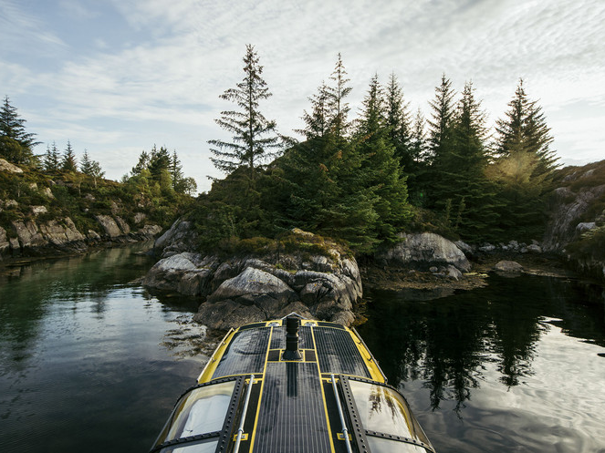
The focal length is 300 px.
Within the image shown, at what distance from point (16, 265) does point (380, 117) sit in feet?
143

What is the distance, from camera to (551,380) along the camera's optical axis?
36.1 ft

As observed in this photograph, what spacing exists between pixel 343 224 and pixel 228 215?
31.8 ft

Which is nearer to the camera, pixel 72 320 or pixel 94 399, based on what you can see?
pixel 94 399

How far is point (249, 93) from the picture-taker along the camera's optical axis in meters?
28.2

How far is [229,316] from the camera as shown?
15790mm

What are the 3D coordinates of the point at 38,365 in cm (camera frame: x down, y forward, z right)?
(563, 1169, -1065)

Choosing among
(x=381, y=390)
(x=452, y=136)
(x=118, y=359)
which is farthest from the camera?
(x=452, y=136)

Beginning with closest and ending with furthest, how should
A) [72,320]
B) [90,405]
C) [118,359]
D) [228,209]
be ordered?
1. [90,405]
2. [118,359]
3. [72,320]
4. [228,209]

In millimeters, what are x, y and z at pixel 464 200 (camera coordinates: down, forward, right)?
(-3177, 36164, 19331)

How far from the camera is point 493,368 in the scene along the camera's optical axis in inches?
466

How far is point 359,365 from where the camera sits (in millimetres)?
6725

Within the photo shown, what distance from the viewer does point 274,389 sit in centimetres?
540

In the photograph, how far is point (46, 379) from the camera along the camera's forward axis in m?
10.7

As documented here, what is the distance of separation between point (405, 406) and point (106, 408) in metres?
9.10

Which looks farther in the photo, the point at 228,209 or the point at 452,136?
the point at 452,136

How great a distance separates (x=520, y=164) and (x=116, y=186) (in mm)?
83944

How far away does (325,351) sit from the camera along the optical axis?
710cm

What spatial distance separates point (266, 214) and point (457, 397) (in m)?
19.2

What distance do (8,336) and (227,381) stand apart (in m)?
15.6

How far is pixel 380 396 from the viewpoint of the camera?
5813mm

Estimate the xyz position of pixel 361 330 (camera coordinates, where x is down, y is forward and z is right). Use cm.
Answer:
(536, 1540, 304)

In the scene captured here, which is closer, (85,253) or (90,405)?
(90,405)
